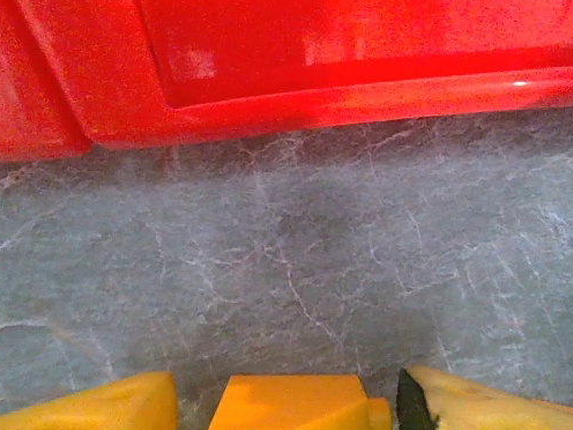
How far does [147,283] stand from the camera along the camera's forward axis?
4.07 inches

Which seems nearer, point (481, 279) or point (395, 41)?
point (395, 41)

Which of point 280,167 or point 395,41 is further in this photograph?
point 280,167

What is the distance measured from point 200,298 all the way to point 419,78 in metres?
0.066

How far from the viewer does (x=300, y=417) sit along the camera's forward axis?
7.8 cm

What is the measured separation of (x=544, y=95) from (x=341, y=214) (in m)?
0.046

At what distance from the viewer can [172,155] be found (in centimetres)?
10.5

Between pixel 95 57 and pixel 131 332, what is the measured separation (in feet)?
0.212

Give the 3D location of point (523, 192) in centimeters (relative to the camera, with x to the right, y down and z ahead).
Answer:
(5.4, -0.5, 10.3)

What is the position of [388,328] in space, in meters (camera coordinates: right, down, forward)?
(0.023, 0.026, 0.102)

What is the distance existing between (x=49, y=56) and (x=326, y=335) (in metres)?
0.076

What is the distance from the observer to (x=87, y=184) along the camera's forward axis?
4.11 inches

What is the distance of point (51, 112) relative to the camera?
68 mm

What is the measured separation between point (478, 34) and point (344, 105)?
0.022 m

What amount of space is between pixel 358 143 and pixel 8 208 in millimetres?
83

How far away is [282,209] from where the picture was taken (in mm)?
104

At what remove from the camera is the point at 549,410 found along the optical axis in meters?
0.071

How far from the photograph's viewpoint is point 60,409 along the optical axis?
0.235ft

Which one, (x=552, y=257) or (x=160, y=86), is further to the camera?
(x=552, y=257)

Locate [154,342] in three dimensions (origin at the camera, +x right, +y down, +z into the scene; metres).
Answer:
(-0.030, 0.029, 0.103)

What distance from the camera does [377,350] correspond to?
102 millimetres
